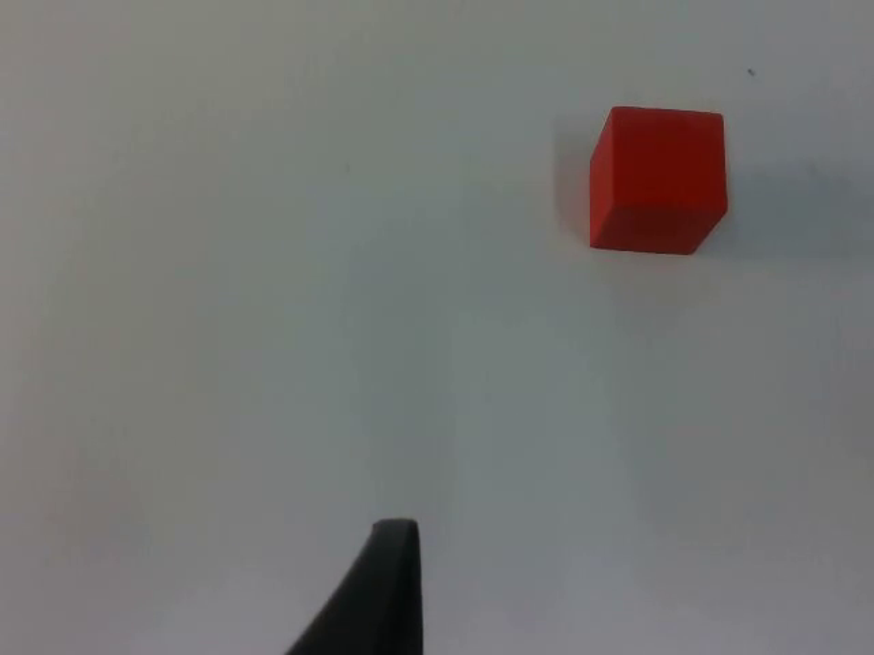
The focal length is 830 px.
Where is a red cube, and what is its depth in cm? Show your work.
Pixel: (657, 173)
Endpoints: (657, 251), (660, 109)
Size in the image = √((660 - 657)² + (251 - 109)²) = 142 px
Actual size ≈ 6.3 cm
Distance = focal length × actual size / size in the image = 830 × 6.3 / 142 = 36.8 cm
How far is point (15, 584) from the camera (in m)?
0.337
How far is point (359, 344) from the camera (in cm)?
37.5
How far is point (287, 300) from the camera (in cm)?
38.0
